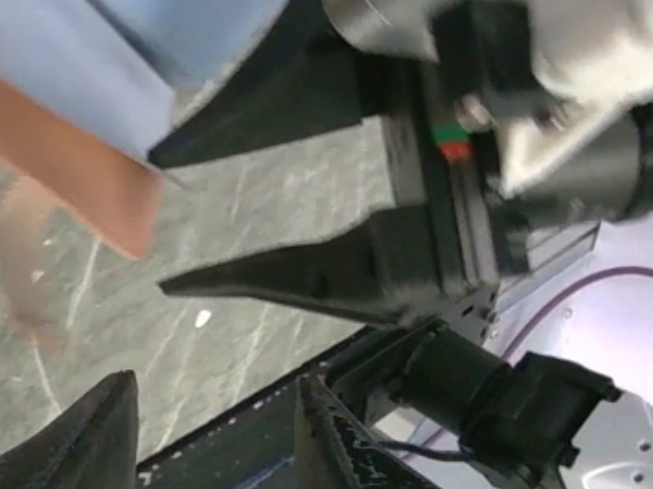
**How far back from the lens is the point at (646, 269)?
1) 1.359 m
2) 4.220 m
3) 0.771 m
4) 2.395 m**
3

**Work out how far the point at (214, 190) is from the camera's viewpoint.
1) 0.663 m
2) 0.364 m**
2

**Estimate the distance from the camera to the point at (190, 416).
1) 0.722 m
2) 0.418 m**
2

**Need to know if the point at (574, 8) is further from the camera than the point at (129, 348).
1) Yes
2) No**
2

**What's the depth of the point at (109, 348) in this frame?
1) 0.163 m
2) 0.351 m
3) 1.630 m
4) 0.757 m**
2

**So how far away from us is the point at (223, 445) in this picture?
1) 0.895 m
2) 0.453 m**
2

